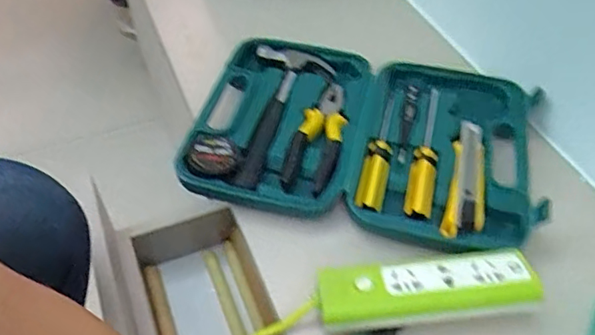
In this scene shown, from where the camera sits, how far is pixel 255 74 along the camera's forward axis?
64.6cm

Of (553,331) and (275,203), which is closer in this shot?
(553,331)

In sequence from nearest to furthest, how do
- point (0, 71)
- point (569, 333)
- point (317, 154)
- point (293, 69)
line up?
point (569, 333) < point (317, 154) < point (293, 69) < point (0, 71)

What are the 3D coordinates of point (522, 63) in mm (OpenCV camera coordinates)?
(345, -159, 821)

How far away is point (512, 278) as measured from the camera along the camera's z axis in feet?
1.45

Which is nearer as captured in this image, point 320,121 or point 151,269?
point 320,121

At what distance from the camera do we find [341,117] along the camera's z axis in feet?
1.96

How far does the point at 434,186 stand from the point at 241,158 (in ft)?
0.67

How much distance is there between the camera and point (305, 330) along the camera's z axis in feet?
1.44

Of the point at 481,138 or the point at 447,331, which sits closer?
the point at 447,331

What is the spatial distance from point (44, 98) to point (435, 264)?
148.1 centimetres

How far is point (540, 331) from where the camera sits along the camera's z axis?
0.42 m

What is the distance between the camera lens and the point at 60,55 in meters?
1.61

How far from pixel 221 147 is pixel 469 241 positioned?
0.854 feet

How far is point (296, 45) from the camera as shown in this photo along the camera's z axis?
0.68m

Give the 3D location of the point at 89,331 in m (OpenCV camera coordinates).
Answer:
(-0.128, 0.101, 0.329)

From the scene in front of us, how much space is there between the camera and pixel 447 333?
42.6cm

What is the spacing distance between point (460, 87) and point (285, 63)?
0.22 m

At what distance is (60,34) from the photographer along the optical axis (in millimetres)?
1636

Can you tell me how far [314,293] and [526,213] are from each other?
21.4 centimetres

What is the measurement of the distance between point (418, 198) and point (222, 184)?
210mm

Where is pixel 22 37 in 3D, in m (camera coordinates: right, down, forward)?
(-0.881, -0.418, 1.714)

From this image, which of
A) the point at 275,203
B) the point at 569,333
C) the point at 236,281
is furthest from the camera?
the point at 236,281
